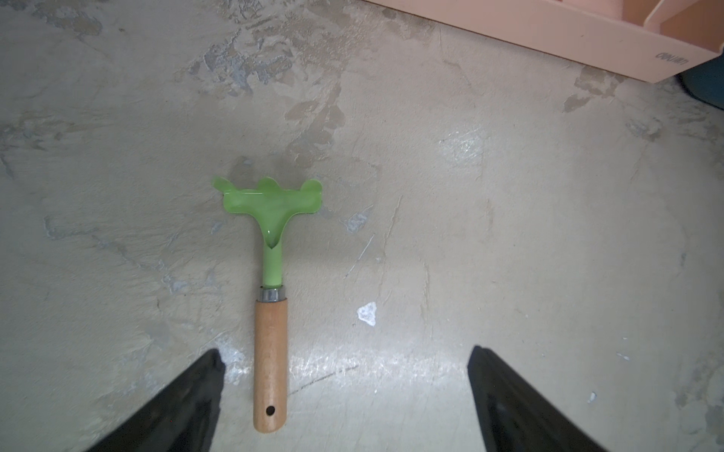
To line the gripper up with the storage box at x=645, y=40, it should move 25.0 centimetres right and 11.8 centimetres up.
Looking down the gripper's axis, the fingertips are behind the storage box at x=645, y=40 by 19.4 centimetres.
